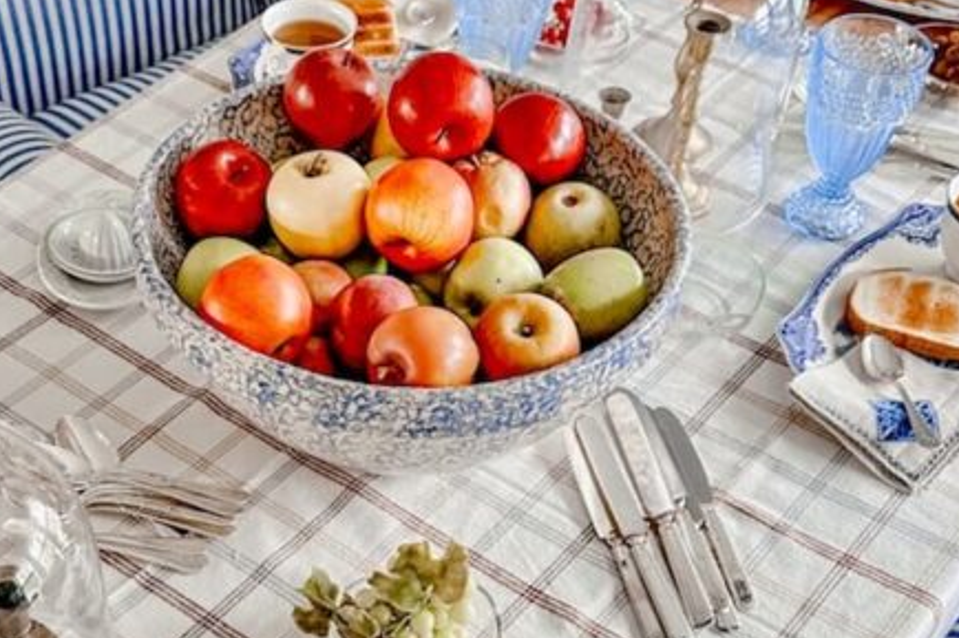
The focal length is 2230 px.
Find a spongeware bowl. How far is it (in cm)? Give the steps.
Location: (407, 409)
Edge pixels: (153, 314), (670, 319)
Size in pixels = sqrt((670 - 153)**2 + (319 - 314)**2) = 517 px
Actual size ~ 30.6 cm
Depth = focal length * actual size / size in pixels = 2230 * 30.6 / 517 = 132.0 cm
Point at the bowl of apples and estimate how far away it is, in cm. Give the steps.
Location: (407, 257)
Edge pixels: (135, 243), (683, 270)
Size in pixels = sqrt((683 - 135)**2 + (270 - 243)**2) = 549 px
Actual size ~ 33.8 cm
Depth = focal length * actual size / size in pixels = 2230 * 33.8 / 549 = 137.3 cm
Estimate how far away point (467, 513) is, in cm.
142.4
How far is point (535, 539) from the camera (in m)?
1.409
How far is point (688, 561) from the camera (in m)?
1.379
